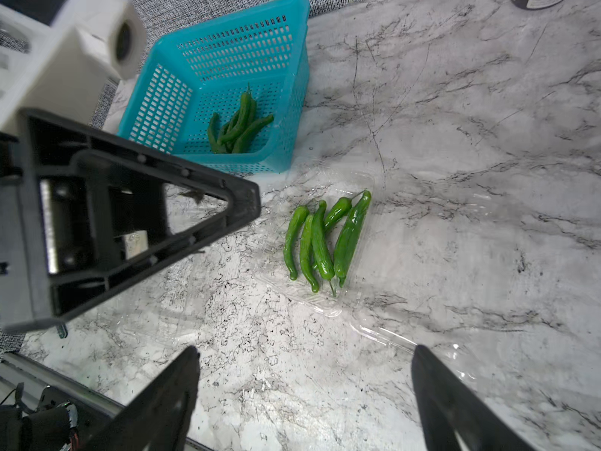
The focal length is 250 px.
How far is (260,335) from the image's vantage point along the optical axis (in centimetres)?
36.4

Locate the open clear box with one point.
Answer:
(345, 309)

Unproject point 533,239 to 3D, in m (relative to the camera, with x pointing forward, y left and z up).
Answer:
(0.270, -0.254, -0.014)

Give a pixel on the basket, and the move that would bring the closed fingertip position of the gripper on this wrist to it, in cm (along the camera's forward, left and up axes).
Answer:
(157, 101), offset (39.3, 27.8, 27.3)

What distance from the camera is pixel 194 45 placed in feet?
1.537

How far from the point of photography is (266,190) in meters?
0.429

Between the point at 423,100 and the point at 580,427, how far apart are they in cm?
36.9

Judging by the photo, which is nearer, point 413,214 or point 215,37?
point 413,214

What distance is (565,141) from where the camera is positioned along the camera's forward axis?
281 millimetres

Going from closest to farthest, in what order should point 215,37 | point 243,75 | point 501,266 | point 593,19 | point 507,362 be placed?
point 507,362
point 501,266
point 593,19
point 215,37
point 243,75

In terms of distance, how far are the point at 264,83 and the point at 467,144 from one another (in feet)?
1.218

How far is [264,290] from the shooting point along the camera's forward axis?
1.249 ft

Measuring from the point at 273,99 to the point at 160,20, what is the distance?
16.01 inches

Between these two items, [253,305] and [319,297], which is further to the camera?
[253,305]

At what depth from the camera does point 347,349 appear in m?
0.314

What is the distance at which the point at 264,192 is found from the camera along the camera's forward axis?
1.411ft

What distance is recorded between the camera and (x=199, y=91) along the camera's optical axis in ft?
1.821

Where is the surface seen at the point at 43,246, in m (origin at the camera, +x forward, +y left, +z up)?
(0.096, 0.096, -0.007)

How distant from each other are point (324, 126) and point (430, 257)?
250mm
